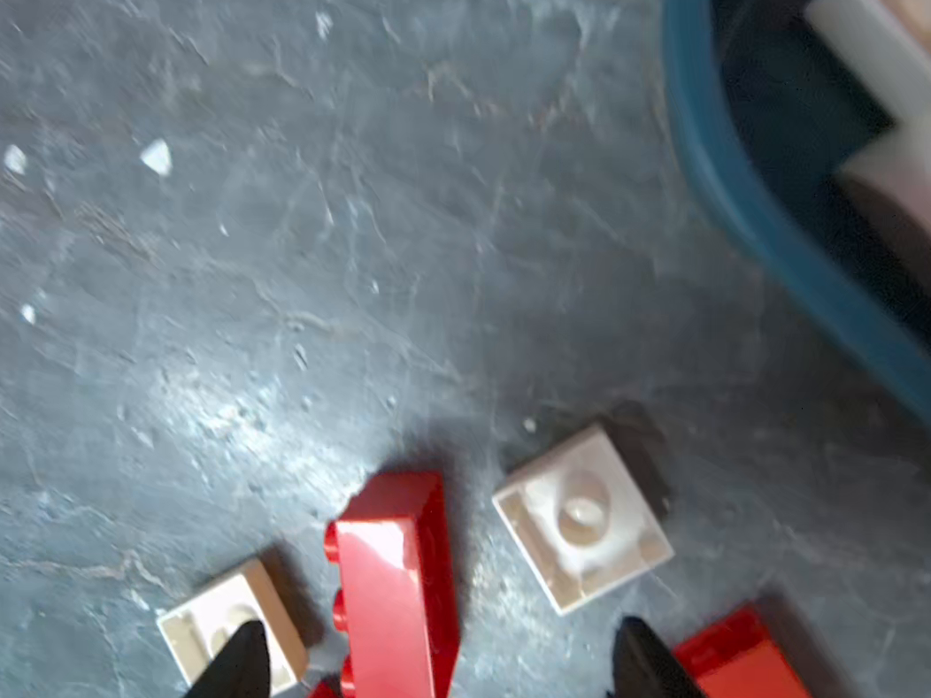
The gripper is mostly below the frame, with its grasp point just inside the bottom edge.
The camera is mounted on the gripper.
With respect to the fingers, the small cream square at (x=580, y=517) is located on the right.
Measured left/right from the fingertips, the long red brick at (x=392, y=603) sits 8 mm to the left.
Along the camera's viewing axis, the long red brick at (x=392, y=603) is 136 mm out.
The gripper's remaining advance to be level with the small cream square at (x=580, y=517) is 46 mm.
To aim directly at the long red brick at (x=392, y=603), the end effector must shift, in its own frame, down.
